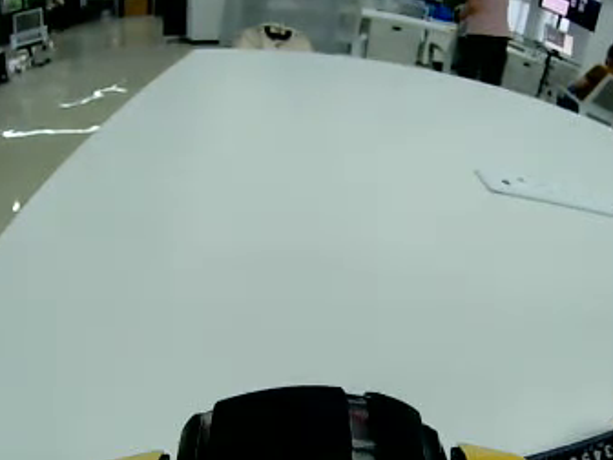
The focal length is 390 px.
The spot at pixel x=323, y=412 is 92 mm above the table.
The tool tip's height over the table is 55 mm.
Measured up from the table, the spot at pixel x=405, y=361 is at 0 mm.
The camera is 174 mm above the table.
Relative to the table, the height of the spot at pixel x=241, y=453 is 87 mm.
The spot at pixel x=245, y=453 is 87 mm above the table.
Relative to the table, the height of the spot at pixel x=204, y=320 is 0 mm.
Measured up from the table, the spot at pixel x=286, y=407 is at 91 mm.
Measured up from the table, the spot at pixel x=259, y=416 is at 89 mm.
